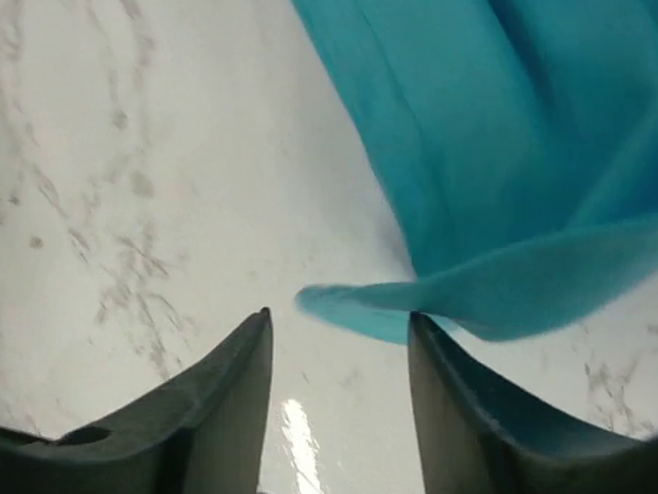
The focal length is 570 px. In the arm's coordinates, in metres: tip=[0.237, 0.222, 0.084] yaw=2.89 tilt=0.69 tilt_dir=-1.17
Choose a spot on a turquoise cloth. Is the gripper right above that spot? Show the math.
Turquoise cloth: pixel (570, 81)
Going straight down, the gripper lands at: (420, 252)
Error right in the image ≈ 0.045 m
Error up in the image ≈ 0.061 m
Image right, in the arm's axes = (cos(yaw), sin(yaw)) = (cos(2.89), sin(2.89)) = (-0.969, 0.249)
Image up, in the arm's axes = (-sin(yaw), cos(yaw)) = (-0.249, -0.969)
Move = error right × image right + error up × image up = 0.045 × (-0.969, 0.249) + 0.061 × (-0.249, -0.969) = (-0.059, -0.048) m
New position = tip + move = (0.237, 0.222) + (-0.059, -0.048) = (0.178, 0.174) m
Distance to move = √((-0.059)² + (-0.048)²) = 0.076 m
Lined up (within 0.02 m)? 0.076 ≥ 0.02, so no
